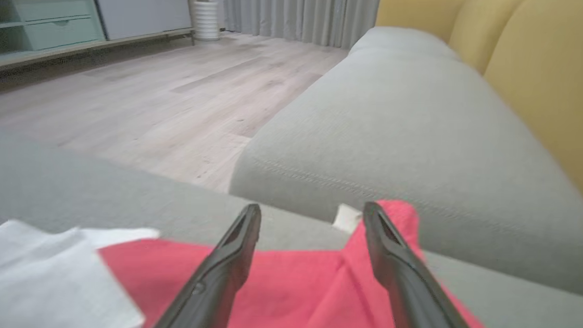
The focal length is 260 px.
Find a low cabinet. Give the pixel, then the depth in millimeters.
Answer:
[78, 13], 1734 millimeters

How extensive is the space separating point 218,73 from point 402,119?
178.2 centimetres

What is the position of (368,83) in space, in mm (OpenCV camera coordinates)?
(192, -198, 649)

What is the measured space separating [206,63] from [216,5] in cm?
110.0

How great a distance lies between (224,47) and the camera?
109.07 inches

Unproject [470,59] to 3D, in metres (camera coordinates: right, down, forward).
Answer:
(0.877, -0.517, 1.245)

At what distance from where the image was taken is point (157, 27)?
229.1 centimetres

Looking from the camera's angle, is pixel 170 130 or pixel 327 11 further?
pixel 327 11

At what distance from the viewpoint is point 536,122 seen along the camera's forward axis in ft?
1.901

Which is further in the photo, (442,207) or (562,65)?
(562,65)

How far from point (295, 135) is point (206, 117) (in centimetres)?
99.9

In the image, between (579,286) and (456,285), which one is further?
(579,286)

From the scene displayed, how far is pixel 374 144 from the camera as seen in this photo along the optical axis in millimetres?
403

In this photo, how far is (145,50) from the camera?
96.31 inches

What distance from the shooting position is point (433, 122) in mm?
467

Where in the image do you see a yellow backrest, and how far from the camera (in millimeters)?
(562,86), 527 millimeters

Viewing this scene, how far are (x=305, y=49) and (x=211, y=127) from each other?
2126mm

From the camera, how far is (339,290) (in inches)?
6.28

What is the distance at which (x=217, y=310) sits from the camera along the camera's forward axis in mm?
65
